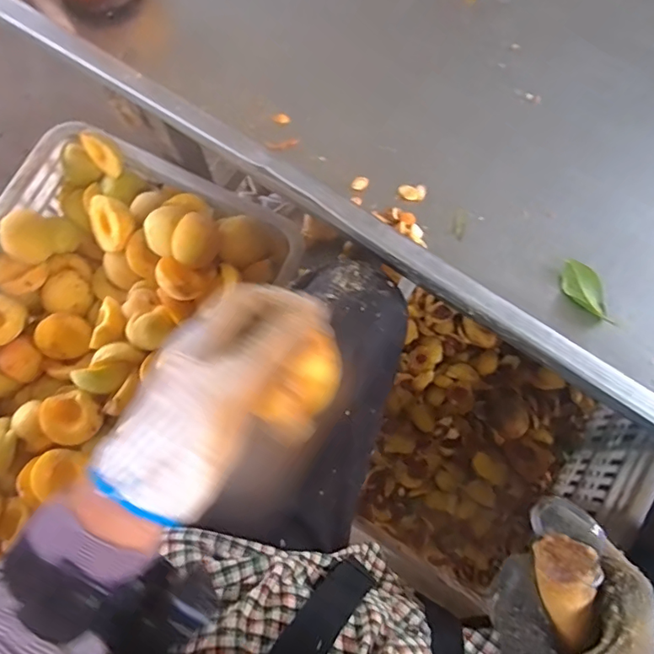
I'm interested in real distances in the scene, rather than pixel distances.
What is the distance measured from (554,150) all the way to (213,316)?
434 millimetres

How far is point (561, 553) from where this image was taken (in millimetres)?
210

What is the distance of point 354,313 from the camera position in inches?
15.25

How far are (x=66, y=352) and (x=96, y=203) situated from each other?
180mm

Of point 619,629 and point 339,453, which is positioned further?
point 339,453

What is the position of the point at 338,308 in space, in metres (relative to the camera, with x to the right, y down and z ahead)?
(0.009, -0.015, 0.388)

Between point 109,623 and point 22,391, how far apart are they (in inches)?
16.92

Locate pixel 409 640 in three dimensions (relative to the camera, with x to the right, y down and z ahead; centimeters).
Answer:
(5.6, 21.6, 34.4)

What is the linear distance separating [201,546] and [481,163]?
1.542ft

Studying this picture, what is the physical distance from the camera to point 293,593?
34.8 centimetres

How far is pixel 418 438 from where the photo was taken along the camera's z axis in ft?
2.243

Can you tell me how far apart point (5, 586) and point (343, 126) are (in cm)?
49.5

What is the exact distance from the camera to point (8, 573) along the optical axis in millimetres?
236

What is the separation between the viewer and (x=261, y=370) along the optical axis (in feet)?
0.835

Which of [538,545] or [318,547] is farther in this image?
[318,547]

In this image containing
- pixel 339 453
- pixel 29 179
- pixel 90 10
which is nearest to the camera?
pixel 339 453

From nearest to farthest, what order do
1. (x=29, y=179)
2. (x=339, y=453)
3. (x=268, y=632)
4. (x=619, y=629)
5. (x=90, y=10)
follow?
(x=619, y=629) → (x=268, y=632) → (x=339, y=453) → (x=90, y=10) → (x=29, y=179)

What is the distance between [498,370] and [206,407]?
515 millimetres

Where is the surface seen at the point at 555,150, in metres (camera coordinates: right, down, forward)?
(0.242, -0.187, 0.529)

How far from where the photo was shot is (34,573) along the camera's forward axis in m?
0.235

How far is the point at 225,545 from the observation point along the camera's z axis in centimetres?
36.4

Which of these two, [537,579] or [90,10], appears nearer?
[537,579]

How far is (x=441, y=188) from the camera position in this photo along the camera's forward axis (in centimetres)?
56.1
